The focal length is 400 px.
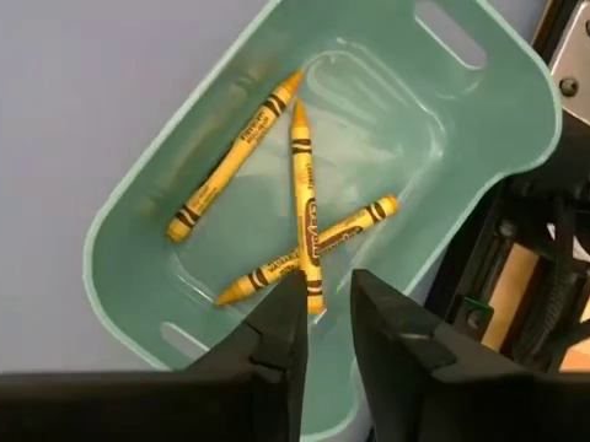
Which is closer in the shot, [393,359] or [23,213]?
[393,359]

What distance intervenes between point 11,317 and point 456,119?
0.696 ft

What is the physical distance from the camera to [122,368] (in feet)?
0.593

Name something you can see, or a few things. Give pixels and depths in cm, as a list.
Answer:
- teal tray (274, 184): 18.0 cm

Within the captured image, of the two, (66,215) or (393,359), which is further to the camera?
(66,215)

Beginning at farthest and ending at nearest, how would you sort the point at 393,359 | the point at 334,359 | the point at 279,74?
1. the point at 279,74
2. the point at 334,359
3. the point at 393,359

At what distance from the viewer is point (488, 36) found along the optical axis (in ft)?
0.445

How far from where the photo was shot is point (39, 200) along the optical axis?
0.554ft

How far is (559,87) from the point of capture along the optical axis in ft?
0.572

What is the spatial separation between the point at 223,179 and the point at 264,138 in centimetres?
2.6

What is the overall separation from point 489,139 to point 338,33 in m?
0.080

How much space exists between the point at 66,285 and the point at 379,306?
148mm

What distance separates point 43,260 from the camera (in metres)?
0.171

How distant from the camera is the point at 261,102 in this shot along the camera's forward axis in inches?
7.02

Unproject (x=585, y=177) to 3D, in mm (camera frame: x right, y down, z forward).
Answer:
(106, -16, 144)

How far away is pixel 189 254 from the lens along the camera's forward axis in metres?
0.178

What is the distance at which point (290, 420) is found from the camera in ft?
0.229

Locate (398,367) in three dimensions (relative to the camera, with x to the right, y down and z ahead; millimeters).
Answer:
(19, 27, 75)
